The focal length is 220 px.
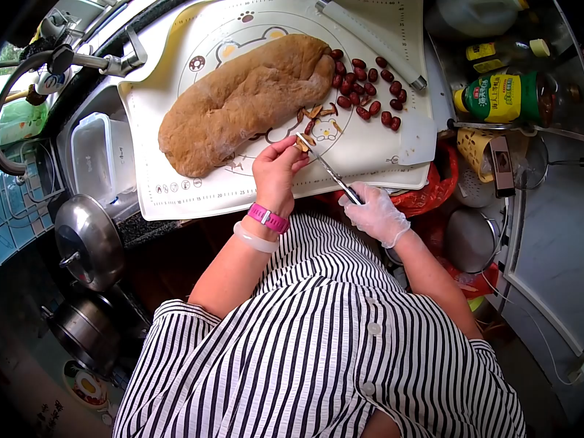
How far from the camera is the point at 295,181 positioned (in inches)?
16.85

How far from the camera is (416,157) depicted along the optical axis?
1.307 ft

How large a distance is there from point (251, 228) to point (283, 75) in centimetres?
26.4

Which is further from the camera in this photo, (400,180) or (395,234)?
(400,180)

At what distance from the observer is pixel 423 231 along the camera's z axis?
0.85 metres

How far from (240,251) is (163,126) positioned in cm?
29.1

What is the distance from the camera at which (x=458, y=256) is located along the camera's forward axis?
2.028 ft

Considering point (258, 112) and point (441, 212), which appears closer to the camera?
point (258, 112)

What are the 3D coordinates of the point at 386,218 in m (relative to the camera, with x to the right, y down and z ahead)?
(0.143, -0.001, 0.319)

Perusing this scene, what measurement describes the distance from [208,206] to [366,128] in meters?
0.35

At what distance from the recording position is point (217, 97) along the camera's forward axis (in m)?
0.34

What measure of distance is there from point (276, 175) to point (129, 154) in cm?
51.7

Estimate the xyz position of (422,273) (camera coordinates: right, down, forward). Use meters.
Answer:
(0.198, 0.082, 0.291)

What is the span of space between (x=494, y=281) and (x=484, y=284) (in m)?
0.06

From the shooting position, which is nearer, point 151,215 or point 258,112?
point 258,112

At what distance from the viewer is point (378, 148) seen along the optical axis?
40.3cm

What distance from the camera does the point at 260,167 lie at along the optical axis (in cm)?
33.6

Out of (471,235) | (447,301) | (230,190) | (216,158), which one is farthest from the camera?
(471,235)

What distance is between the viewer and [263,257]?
33.2cm

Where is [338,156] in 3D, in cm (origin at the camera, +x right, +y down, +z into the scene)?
(9.0, -12.1, 41.4)

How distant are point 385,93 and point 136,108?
536 millimetres

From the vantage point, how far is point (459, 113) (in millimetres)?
331

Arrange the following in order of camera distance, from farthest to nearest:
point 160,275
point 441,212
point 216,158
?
point 160,275 → point 441,212 → point 216,158
